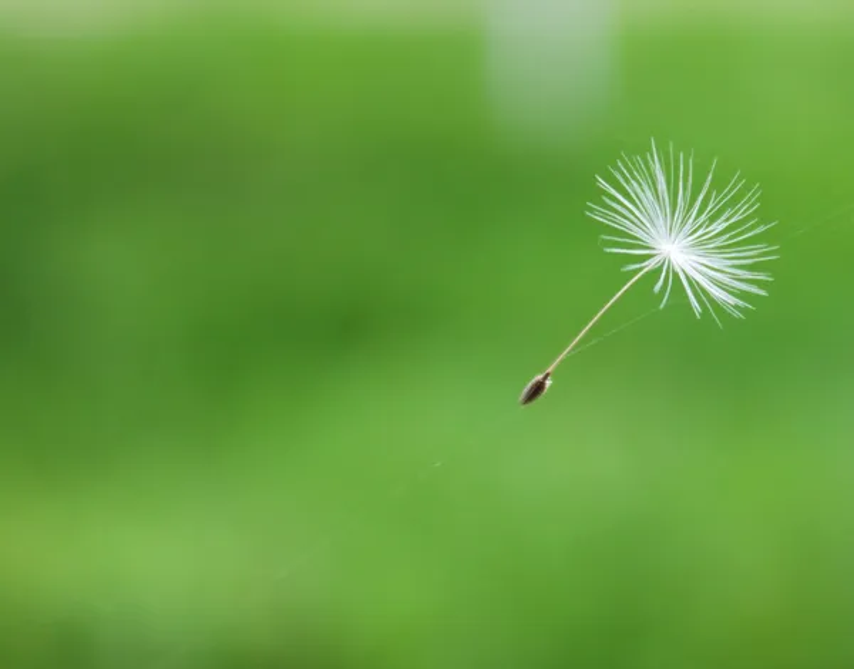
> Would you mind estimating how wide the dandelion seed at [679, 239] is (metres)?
Approximately 0.013 m
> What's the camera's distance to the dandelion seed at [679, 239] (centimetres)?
Approximately 11.4 cm
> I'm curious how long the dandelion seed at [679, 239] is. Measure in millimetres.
Approximately 21 mm
